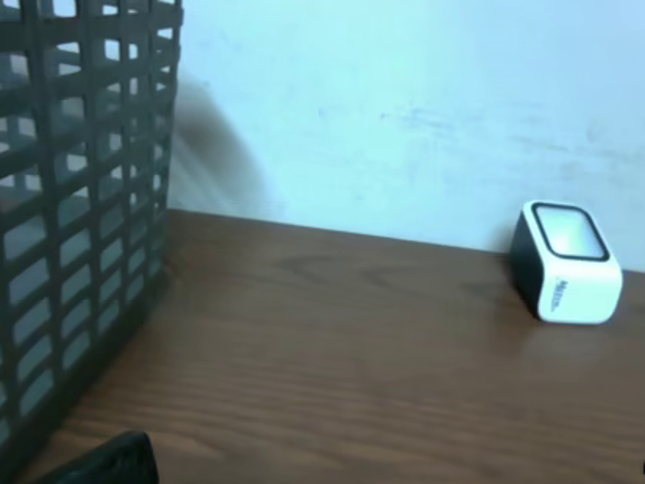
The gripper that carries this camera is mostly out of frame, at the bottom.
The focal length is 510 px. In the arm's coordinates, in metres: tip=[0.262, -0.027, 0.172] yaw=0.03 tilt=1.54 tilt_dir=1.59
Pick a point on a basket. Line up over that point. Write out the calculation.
Basket: pixel (35, 78)
Spot straight below the gripper: below the picture
Gap right in the picture ≈ -0.152 m
Gap up in the picture ≈ 0.147 m
Picture right, in the arm's axes = (cos(yaw), sin(yaw)) = (cos(0.03), sin(0.03)) = (1.000, 0.030)
Picture up, in the arm's axes = (-sin(yaw), cos(yaw)) = (-0.030, 1.000)
Move = gap right * picture right + gap up * picture up = -0.152 * (1.000, 0.030) + 0.147 * (-0.030, 1.000) = (-0.156, 0.142) m
Goal = tip + move = (0.262, -0.027) + (-0.156, 0.142) = (0.106, 0.115) m
Distance to move = sqrt((-0.156)^2 + 0.142^2) = 0.211 m
Already lined up (within 0.02 m)? 0.211 >= 0.02, so no
